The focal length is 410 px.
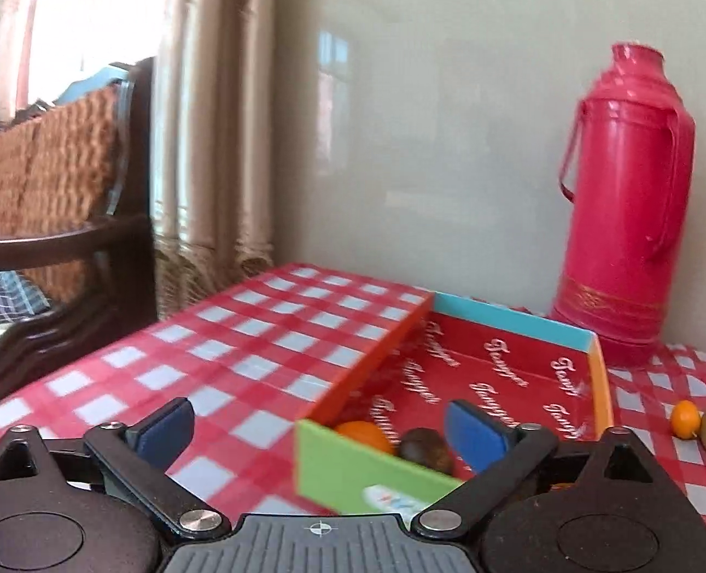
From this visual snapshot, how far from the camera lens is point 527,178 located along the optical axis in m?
0.52

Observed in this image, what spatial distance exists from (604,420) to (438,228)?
41.9 cm

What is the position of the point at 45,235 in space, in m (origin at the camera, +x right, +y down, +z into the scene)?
(-0.472, -0.085, 0.496)

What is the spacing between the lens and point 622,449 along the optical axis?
79mm

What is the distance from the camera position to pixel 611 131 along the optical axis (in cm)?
34.1

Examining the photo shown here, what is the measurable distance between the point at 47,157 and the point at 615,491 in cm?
112.9

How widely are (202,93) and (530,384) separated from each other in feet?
1.92

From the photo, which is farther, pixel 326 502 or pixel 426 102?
pixel 426 102

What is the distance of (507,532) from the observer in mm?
55

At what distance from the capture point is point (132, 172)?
0.66 metres

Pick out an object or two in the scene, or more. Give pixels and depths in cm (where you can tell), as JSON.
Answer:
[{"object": "shallow cardboard box", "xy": [453, 364], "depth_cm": 37.6}, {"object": "orange", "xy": [365, 435]}]

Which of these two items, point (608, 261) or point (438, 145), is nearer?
point (608, 261)

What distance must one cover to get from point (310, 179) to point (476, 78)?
0.32 metres

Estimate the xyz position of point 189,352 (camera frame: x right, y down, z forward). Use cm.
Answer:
(-15.4, 6.2, 36.1)

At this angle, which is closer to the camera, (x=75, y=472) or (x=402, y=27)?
(x=75, y=472)

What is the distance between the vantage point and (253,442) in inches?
10.08

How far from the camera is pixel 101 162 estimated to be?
0.65 metres

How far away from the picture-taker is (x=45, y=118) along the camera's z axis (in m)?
0.80
